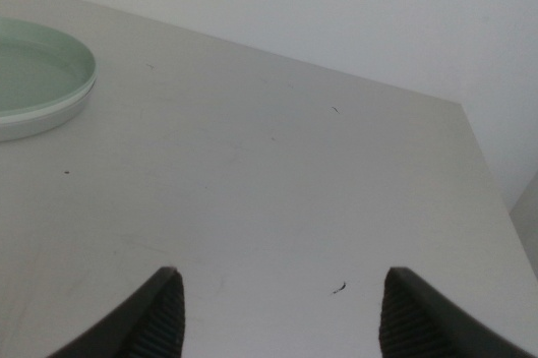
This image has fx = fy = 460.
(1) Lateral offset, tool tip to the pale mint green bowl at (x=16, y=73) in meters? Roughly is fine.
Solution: Best guess: 0.23 m to the left.
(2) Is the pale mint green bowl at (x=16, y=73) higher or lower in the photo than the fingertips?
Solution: The pale mint green bowl at (x=16, y=73) is higher in the photo.
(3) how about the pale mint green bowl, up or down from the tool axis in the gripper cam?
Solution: Head up to aim at the pale mint green bowl.
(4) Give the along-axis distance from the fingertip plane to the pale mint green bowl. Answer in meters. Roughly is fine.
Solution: The pale mint green bowl: 0.33 m.
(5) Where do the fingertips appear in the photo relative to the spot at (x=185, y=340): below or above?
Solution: The fingertips appear above the spot at (x=185, y=340) in the photo.
